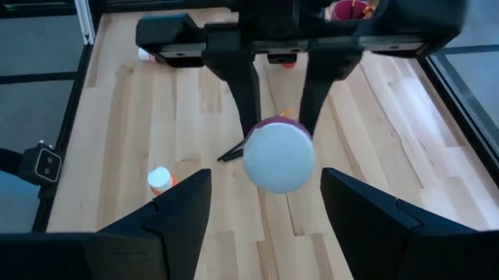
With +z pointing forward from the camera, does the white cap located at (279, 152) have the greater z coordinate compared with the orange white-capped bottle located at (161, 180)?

no

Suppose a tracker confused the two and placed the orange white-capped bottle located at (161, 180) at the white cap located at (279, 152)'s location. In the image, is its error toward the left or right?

right

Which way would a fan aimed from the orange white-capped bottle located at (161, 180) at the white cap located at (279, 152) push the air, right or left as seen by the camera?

right

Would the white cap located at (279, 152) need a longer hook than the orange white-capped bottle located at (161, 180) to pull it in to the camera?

no

